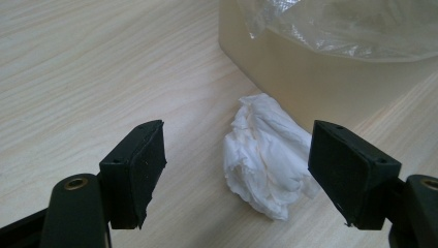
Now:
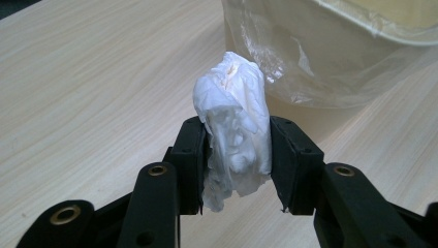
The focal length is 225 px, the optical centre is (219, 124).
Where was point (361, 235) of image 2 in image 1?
on the gripper
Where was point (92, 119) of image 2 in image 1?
[21, 74]
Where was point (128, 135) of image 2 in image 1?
[68, 101]
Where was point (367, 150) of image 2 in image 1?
[402, 154]
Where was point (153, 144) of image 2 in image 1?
[101, 116]
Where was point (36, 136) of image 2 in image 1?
out of view
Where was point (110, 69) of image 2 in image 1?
[63, 17]
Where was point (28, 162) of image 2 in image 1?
out of view
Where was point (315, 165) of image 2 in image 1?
on the gripper
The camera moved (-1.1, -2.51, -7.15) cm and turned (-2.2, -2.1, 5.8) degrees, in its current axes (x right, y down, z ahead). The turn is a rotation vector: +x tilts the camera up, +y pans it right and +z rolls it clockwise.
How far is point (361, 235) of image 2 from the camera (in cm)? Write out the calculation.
In image 1: it moves with the camera, so can't triangulate
Depth: about 4.8 cm
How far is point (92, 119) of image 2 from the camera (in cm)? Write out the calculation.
In image 1: (21, 74)
Lens distortion: small
Without the rotation = (21, 74) rotated by (2.2, 2.1, -5.8) degrees = (29, 86)
Shift in x = 29 - 92 = -63 px
Pixels from centre = 29 - 219 = -190 px
Depth = (focal length * move right - pixels from centre * move ahead) / shift = (225 * (-1.1) - (-190) * (-7.15)) / (-63) = (-247.5 - 1358.5) / (-63) = -1606 / (-63) = 25.5 cm
